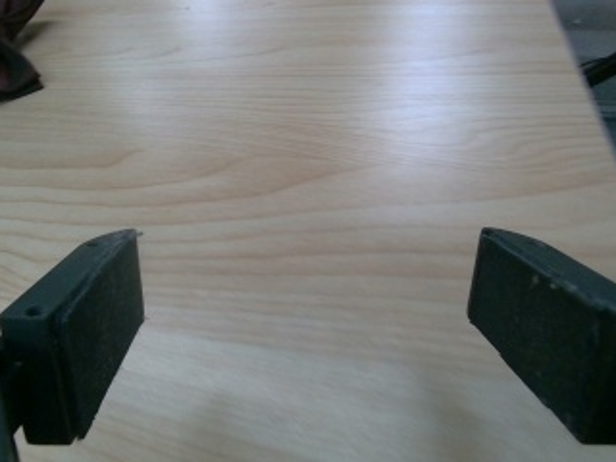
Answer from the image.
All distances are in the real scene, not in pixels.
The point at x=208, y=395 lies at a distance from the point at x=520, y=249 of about 8.9cm.
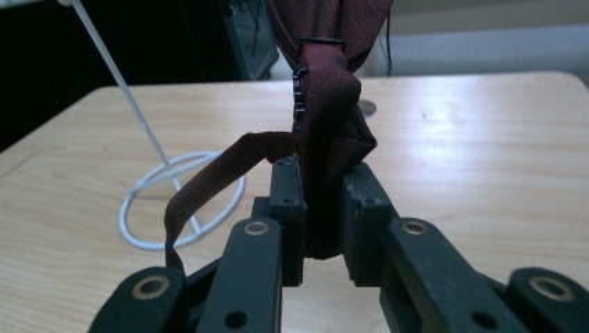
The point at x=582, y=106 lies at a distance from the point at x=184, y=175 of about 43.2cm.
